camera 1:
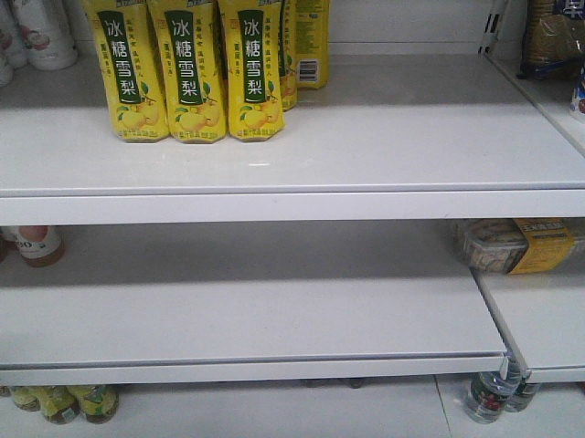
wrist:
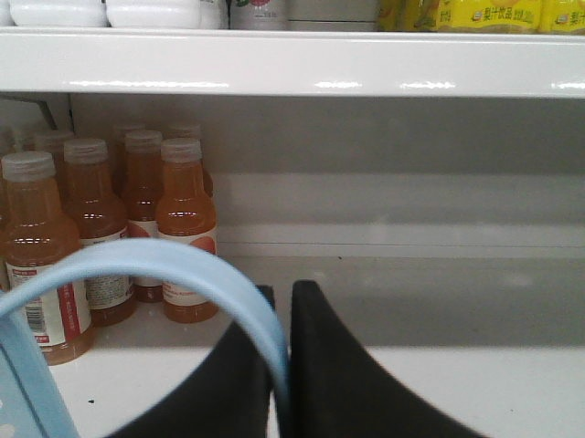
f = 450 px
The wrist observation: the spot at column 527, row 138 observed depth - 23.5 inches
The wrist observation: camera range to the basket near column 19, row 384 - 5.5 inches
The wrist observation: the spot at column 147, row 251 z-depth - 4.0 inches
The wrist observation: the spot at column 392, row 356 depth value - 17.9 inches
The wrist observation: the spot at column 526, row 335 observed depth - 19.6 inches
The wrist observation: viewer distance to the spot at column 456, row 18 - 12.6 inches
